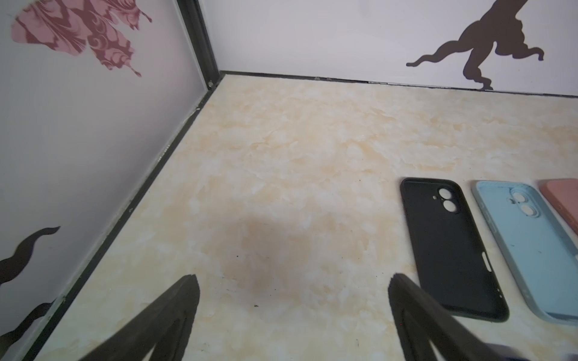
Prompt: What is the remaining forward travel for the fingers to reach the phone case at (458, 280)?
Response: I'd say 3.0 in.

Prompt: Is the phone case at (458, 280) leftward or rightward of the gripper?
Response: Right.

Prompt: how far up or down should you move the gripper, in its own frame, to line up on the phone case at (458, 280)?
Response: Move 3.9 in down.

